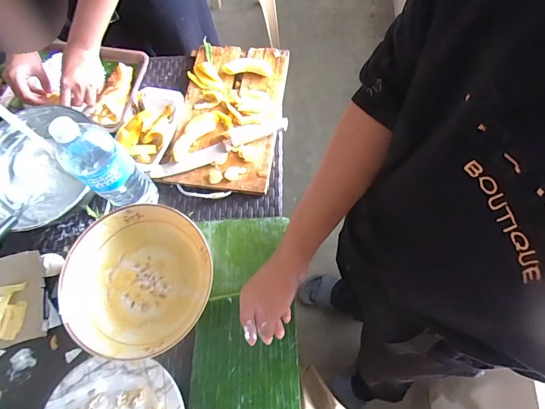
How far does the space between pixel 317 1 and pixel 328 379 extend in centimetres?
165.4

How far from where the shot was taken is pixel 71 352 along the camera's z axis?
0.574 metres

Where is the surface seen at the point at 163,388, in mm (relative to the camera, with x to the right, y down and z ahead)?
(-169, 285, 543)

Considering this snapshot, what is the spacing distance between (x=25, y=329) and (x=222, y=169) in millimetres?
428

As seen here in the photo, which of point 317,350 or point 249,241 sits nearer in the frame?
point 249,241

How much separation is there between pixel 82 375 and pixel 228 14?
1.642 meters

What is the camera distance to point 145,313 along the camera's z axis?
0.588 metres

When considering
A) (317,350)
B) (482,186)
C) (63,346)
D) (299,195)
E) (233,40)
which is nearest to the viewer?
(482,186)

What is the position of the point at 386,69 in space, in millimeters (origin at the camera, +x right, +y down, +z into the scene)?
(108, -129, 331)

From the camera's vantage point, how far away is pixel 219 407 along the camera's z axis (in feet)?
1.777

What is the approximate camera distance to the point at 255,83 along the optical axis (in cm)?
72.7

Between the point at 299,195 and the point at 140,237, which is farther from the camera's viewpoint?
the point at 299,195

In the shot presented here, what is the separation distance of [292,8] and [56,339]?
1634 mm

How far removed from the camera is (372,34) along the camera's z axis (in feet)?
5.338

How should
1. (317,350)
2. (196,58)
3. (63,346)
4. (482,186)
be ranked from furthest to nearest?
1. (317,350)
2. (196,58)
3. (63,346)
4. (482,186)

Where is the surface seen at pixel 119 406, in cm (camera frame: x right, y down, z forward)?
(-23.6, 31.1, 54.1)

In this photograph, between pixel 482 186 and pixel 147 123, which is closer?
pixel 482 186

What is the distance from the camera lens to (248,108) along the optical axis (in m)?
0.687

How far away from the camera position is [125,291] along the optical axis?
1.977 feet

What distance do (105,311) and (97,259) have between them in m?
0.088

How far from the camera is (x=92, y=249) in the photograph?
595 millimetres

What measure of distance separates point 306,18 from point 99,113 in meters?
1.268

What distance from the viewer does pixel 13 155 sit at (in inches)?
25.36
